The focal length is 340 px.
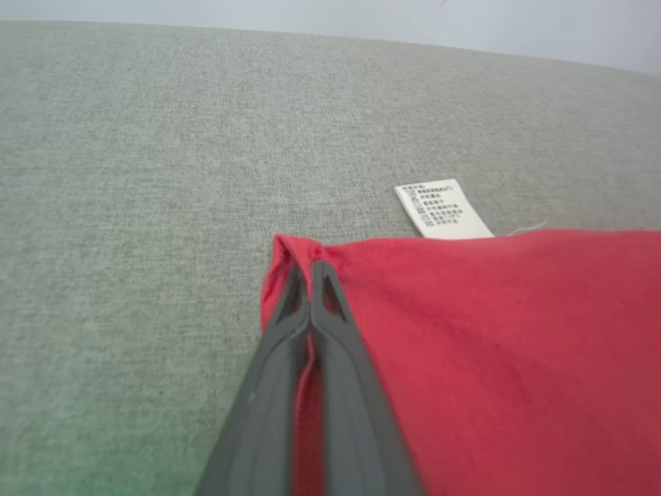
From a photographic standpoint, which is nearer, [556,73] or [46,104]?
[46,104]

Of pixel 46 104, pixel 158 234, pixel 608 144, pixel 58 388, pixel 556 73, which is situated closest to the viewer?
pixel 58 388

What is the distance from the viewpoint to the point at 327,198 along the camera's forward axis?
12.4cm

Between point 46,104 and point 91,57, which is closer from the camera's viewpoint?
point 46,104

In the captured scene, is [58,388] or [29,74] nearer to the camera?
[58,388]

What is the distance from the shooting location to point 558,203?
0.149 metres

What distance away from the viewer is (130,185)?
11.1 centimetres

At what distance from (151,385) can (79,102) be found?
12.8cm

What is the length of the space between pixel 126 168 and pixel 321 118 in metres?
0.086

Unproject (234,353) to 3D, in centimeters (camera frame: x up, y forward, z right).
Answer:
(-2.8, 8.6, -2.6)

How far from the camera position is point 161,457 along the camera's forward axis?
0.070m

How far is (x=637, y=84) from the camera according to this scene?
0.295 m

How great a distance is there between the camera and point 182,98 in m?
0.147

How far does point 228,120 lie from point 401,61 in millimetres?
136

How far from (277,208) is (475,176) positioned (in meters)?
0.088

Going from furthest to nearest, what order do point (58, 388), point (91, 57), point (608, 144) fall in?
point (608, 144) > point (91, 57) > point (58, 388)

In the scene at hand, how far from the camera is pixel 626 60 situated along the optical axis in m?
0.492

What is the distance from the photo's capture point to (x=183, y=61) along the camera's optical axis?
6.71 inches

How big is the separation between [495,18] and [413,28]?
0.336 ft

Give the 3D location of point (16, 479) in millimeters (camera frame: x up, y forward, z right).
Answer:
(-50, 61, -68)

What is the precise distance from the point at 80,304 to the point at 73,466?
1.58 inches

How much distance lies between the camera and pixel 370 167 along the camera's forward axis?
0.457 ft

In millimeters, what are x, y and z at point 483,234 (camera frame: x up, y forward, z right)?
(5, 129, 57)
